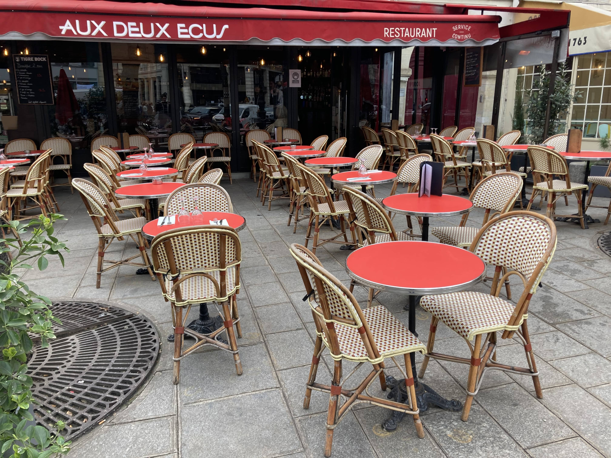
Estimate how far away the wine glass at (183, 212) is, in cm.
306.4
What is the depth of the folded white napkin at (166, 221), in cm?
313.7
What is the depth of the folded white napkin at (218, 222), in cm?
302.0
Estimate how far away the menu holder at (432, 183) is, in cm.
362.5
